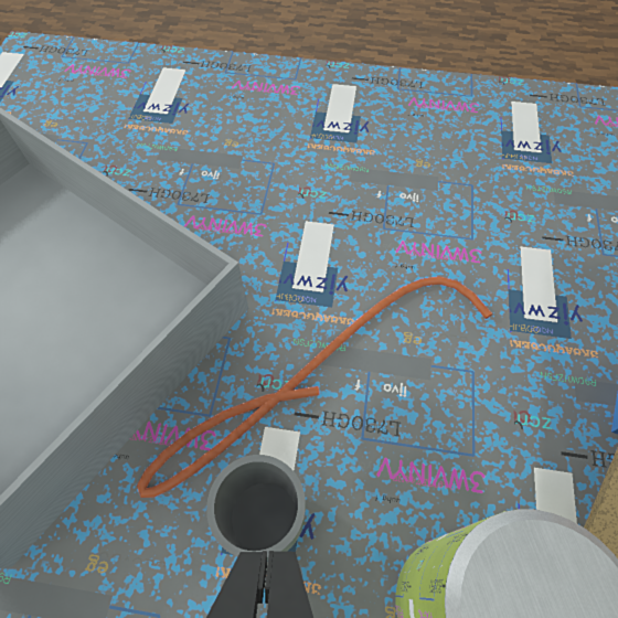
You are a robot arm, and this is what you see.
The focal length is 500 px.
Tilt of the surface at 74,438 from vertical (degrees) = 1°
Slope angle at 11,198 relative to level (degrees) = 0°
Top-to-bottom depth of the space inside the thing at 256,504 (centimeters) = 5 cm
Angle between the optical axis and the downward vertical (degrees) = 29°
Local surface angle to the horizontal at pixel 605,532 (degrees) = 31°
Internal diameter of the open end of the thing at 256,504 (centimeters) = 4 cm
